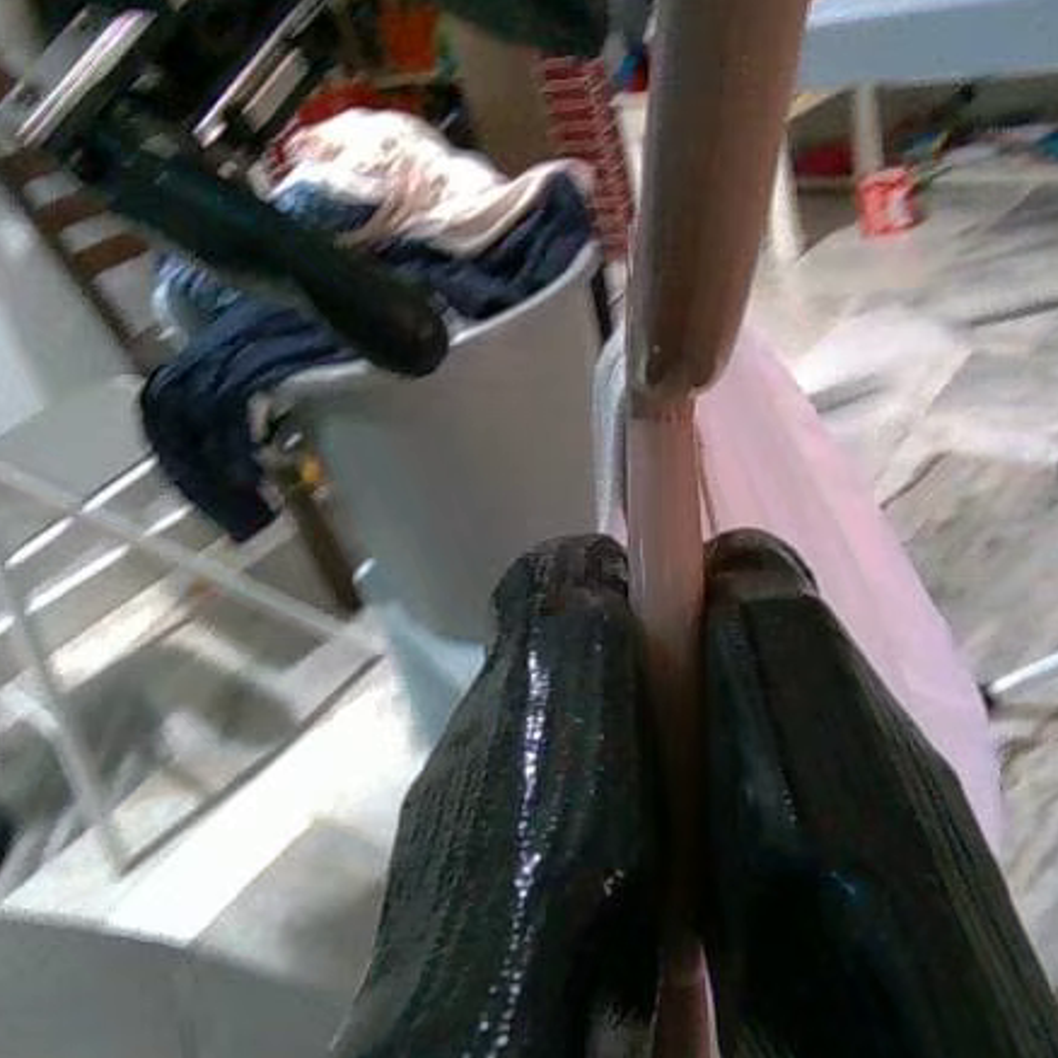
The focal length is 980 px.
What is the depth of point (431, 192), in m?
0.824
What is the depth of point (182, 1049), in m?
0.332
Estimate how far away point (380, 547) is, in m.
0.891
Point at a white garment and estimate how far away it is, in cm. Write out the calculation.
Pixel: (440, 194)
Edges: (293, 168), (540, 196)
Size in the image = sqrt((540 - 293)**2 + (196 - 168)**2) = 249 px
Physical size ~ 20.7 cm
Depth = focal length * physical size / size in the image = 980 * 20.7 / 249 = 81.5 cm
